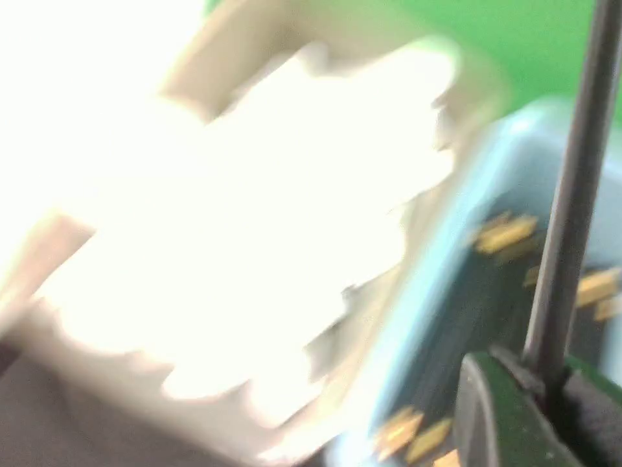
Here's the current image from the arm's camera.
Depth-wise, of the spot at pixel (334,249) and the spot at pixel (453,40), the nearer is the spot at pixel (334,249).
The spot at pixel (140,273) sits 0.40 metres from the camera.
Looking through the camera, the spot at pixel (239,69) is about 0.47 metres away.
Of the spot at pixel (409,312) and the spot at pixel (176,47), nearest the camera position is the spot at pixel (409,312).
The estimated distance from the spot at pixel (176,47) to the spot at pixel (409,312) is 0.33 metres.
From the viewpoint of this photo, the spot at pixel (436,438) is 0.41 metres away.
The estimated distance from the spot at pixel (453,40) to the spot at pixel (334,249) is 0.20 metres.
